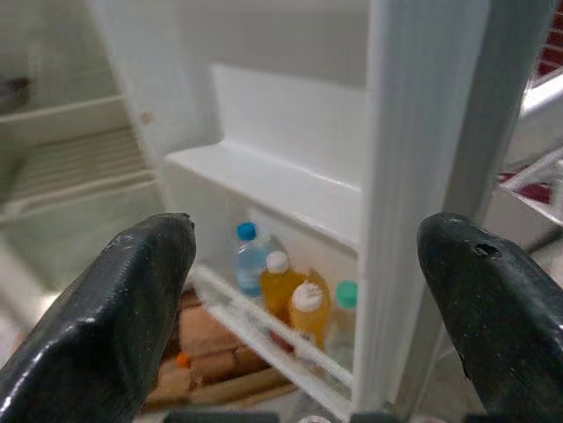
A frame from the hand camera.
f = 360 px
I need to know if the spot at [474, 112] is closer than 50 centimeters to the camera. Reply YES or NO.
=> YES
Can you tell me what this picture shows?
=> A gripper with two dark fingers faces the open white door of a refrigerator, with several small capped bottles on its lower shelf.
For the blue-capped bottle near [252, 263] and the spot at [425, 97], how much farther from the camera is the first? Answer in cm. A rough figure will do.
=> 32 centimeters
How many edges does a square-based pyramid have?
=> Eight edges
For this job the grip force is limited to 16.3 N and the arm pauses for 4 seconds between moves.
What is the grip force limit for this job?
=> The grip force is limited to 16.3 N.
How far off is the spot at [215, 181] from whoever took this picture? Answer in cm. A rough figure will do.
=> 43 centimeters
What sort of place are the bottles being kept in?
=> An open fridge door shelf
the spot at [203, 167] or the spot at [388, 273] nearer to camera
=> The spot at [388, 273]
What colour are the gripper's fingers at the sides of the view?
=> Black
